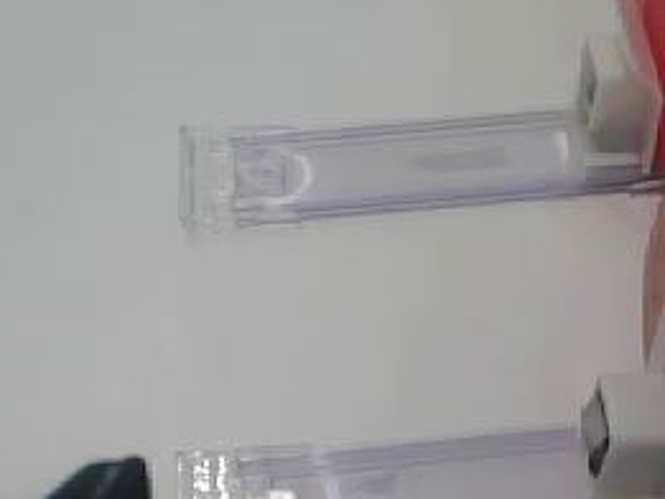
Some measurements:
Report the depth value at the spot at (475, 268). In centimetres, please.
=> That's 38.2 centimetres.
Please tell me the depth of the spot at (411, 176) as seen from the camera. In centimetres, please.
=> Maybe 40.4 centimetres.
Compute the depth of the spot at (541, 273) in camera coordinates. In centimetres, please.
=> I'd say 37.7 centimetres.
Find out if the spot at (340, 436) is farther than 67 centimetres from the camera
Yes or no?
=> No
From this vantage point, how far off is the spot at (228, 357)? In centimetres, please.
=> 37.4 centimetres, roughly.
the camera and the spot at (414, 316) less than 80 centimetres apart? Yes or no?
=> Yes
